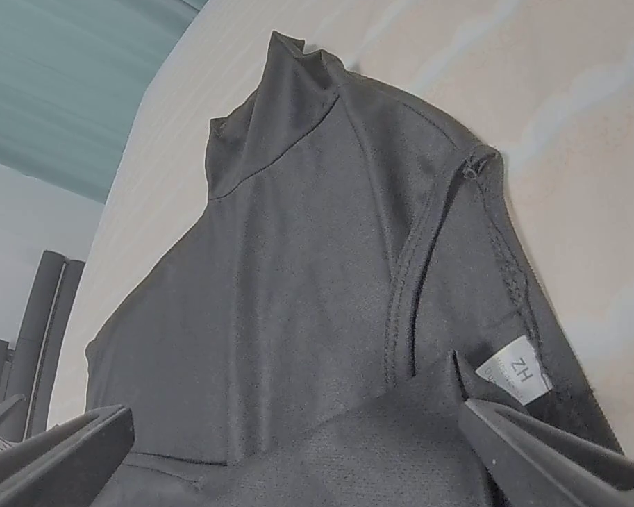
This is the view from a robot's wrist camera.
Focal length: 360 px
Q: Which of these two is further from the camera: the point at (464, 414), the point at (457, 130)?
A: It would be the point at (457, 130).
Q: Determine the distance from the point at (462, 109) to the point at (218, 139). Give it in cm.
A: It's about 23.3 cm.
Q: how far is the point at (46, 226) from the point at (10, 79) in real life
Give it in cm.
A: The distance is about 97.2 cm.
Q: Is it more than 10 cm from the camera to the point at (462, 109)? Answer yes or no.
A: yes
